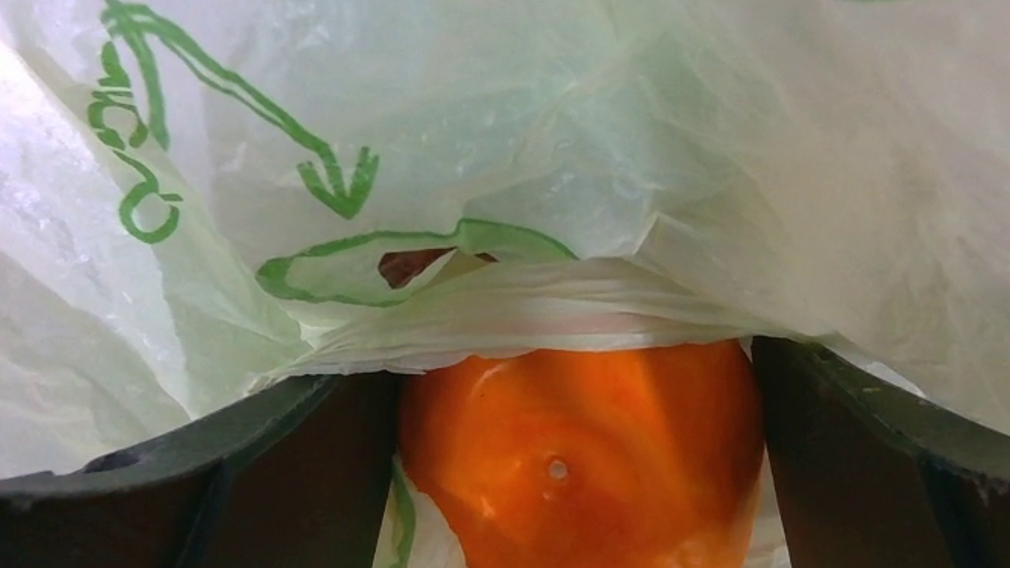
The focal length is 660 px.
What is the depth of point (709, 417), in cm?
11.5
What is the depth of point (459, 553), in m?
0.113
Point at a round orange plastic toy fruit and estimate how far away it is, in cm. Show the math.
Position in the image: (584, 454)
Opposite edges: (424, 492), (758, 476)
Size in pixels = sqrt((758 - 424)**2 + (492 - 476)**2) = 334 px
Physical size ~ 6.0 cm
Distance from the camera = focal length * physical size / size in pixels = 660 * 6.0 / 334 = 11.9 cm
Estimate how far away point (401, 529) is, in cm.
11.5
